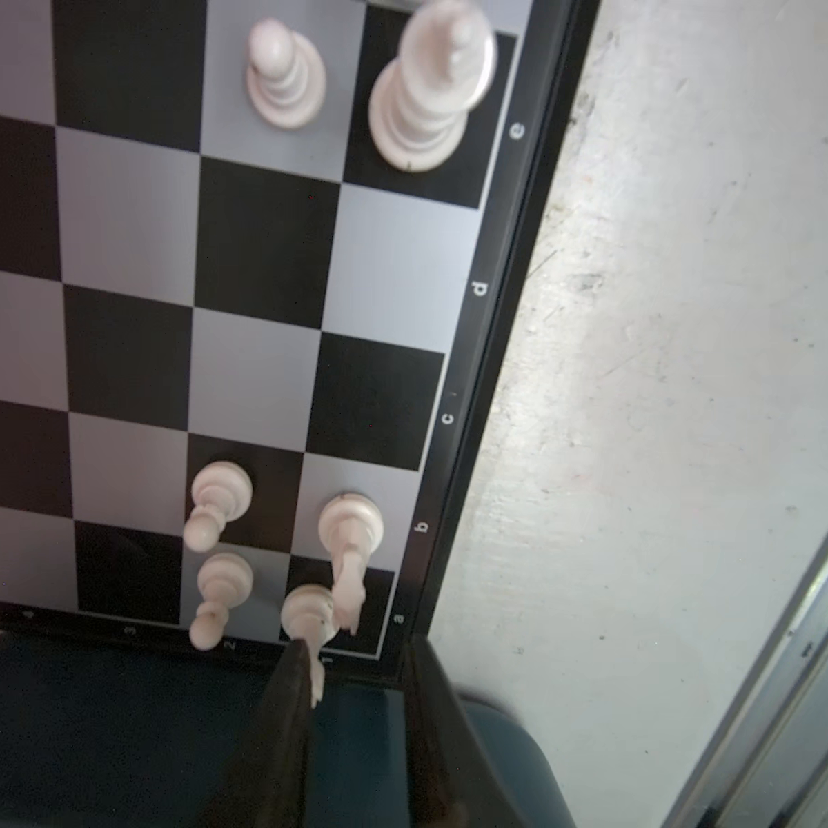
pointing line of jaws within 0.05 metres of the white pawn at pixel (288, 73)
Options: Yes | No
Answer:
No
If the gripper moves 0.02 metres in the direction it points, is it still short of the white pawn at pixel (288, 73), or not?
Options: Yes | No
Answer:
Yes
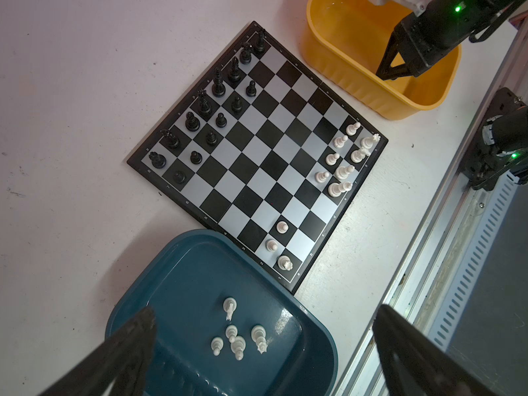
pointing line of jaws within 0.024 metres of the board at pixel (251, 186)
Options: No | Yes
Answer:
No
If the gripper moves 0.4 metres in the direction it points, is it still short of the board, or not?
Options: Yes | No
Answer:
No
